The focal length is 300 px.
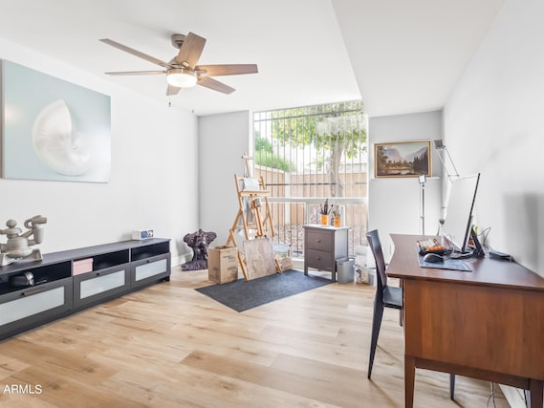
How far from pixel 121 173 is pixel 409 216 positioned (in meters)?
3.92

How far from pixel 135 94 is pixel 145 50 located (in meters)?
1.35

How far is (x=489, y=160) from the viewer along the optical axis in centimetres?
198

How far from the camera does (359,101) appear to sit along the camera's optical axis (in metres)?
4.42

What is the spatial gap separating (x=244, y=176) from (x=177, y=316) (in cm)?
270

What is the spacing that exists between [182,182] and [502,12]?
4443 millimetres

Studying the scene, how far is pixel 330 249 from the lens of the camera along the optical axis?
4.07 metres

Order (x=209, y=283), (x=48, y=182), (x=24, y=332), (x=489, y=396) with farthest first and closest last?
(x=209, y=283) → (x=48, y=182) → (x=24, y=332) → (x=489, y=396)

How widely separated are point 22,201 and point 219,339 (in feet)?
7.69

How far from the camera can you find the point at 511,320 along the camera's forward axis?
1.19m

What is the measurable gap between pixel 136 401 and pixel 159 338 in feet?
2.52

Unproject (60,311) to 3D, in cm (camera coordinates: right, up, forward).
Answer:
(-197, -100, 281)

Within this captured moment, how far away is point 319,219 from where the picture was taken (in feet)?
15.2

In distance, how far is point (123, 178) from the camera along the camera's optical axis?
3.99m

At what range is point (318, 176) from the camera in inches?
188

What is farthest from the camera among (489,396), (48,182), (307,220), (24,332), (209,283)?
(307,220)

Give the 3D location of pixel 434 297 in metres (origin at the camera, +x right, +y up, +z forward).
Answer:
(0.73, -0.42, 1.30)

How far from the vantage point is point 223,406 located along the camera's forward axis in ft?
5.48

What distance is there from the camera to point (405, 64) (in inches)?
102

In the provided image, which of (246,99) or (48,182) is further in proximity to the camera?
(246,99)

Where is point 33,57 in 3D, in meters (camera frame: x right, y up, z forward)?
(-2.36, 1.45, 3.00)

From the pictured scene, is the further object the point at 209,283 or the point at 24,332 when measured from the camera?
the point at 209,283
